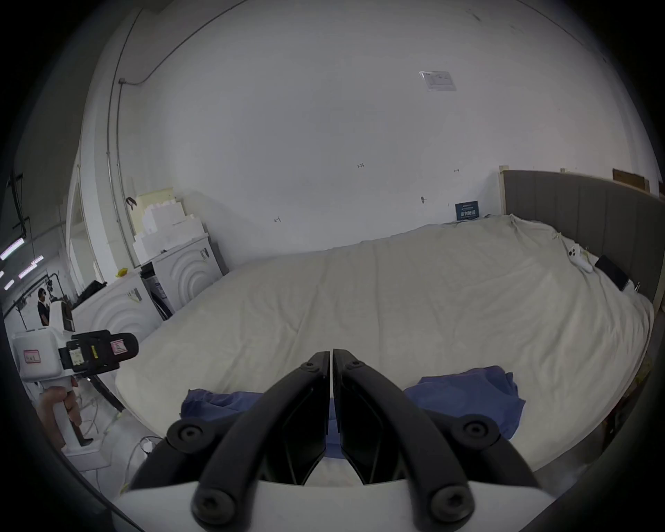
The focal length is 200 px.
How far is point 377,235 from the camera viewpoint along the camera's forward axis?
1.25 m

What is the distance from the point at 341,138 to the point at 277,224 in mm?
724

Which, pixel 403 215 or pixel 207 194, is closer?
pixel 403 215

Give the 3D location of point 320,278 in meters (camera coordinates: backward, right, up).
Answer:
(-0.815, -0.052, -0.052)

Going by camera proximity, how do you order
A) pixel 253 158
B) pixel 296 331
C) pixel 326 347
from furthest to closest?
pixel 253 158
pixel 296 331
pixel 326 347

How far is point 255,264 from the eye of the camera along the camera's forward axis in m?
1.31

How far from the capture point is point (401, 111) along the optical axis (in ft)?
3.01

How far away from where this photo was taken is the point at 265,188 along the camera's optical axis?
1.25 meters

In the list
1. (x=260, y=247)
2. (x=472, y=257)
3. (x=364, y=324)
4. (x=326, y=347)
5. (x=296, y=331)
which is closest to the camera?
(x=326, y=347)

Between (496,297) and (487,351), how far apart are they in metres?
0.19

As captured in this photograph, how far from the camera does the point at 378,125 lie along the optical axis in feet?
3.22

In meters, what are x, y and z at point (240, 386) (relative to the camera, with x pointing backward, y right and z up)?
(-0.373, -0.214, -0.279)

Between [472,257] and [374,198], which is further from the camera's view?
[374,198]

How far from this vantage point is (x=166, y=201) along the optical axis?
1041mm

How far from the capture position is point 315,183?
1.19m

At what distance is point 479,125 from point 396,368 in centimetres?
148.6

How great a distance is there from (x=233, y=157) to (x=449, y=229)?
1514mm

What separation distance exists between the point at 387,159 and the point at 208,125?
140.1 centimetres

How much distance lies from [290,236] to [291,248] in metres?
0.09

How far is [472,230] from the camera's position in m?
0.84

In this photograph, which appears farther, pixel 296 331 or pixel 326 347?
pixel 296 331

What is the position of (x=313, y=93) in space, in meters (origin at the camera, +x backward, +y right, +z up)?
(-0.941, -0.125, 1.110)

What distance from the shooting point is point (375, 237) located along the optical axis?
1259mm
